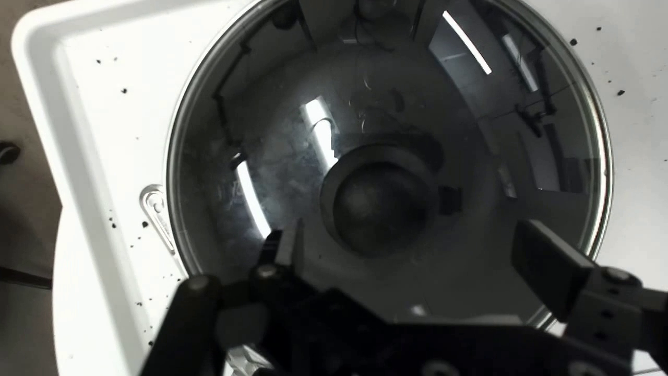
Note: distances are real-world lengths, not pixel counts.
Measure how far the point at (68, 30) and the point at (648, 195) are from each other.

51.0 cm

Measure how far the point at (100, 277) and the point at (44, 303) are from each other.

122.8 cm

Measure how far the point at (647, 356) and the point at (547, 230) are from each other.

30.7 cm

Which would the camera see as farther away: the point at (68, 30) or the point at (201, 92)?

the point at (68, 30)

